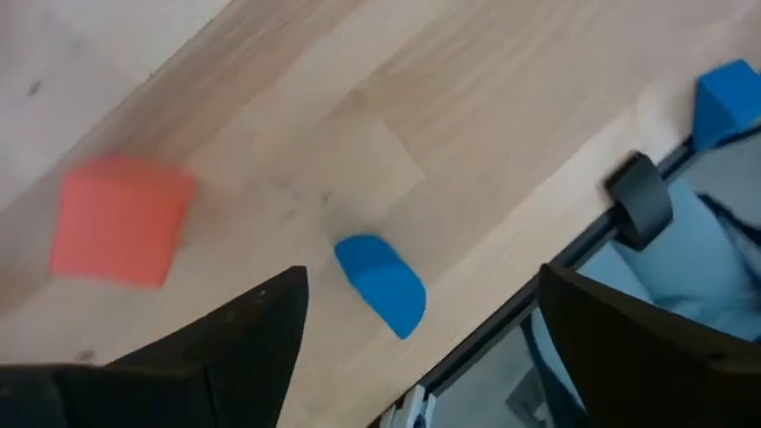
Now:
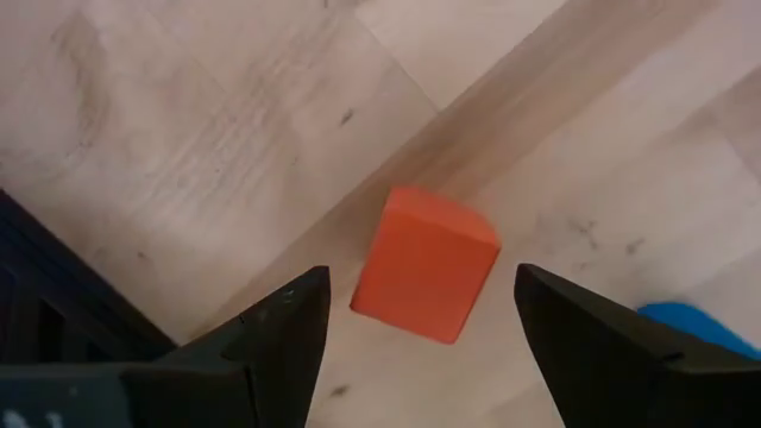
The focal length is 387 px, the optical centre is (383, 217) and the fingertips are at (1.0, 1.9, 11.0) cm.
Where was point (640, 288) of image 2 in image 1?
[336, 226]
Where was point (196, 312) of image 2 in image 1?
out of view
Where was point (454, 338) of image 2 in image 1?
[162, 280]
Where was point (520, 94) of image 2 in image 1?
[203, 79]
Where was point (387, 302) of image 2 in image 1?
[84, 258]
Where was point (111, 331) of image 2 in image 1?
out of view
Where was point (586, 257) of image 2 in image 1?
[291, 206]
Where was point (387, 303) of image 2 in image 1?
[85, 259]
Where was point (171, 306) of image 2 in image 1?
out of view
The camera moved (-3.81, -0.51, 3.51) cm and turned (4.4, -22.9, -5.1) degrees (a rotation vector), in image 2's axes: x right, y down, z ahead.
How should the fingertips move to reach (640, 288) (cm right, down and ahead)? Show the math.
In image 1: (336, 226)
Lens distortion: small
Corrected for the turn = (336, 226) rotated by (-4.4, 22.9, 5.1) degrees = (492, 260)
Disparity in x = 492 - 640 = -148 px
Pixels from centre = 492 - 383 = 109 px
Depth = (focal length * move right - pixels from centre * move ahead) / disparity = (387 * (-3.81) - 109 * 3.51) / (-148) = (-1474.47 - 382.59) / (-148) = -1857.06 / (-148) = 12.5 cm
Right of the camera = (x - centre x) * depth / focal length = (640 - 383) * 12.5 / 387 = 8.3 cm
Down from the camera = (y - centre y) * depth / focal length = (288 - 217) * 12.5 / 387 = 2.3 cm
From the fingertips = (right, down, depth) - fingertips = (8.3, 2.3, 12.5) - (1.0, 1.9, 11.0) = (7.3, 0.4, 1.5) cm
Is that point where the fingertips would close? no
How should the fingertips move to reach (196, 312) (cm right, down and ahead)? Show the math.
In image 1: out of view, so can't triangulate
Depth by eye ≈ 13.9 cm
Right of the camera = (x - centre x) * depth / focal length = (196 - 383) * 13.9 / 387 = -6.7 cm
Down from the camera = (y - centre y) * depth / focal length = (312 - 217) * 13.9 / 387 = 3.4 cm
From the fingertips = (right, down, depth) - fingertips = (-6.7, 3.4, 13.9) - (1.0, 1.9, 11.0) = (-7.7, 1.5, 2.9) cm
Is that point where the fingertips would close? no
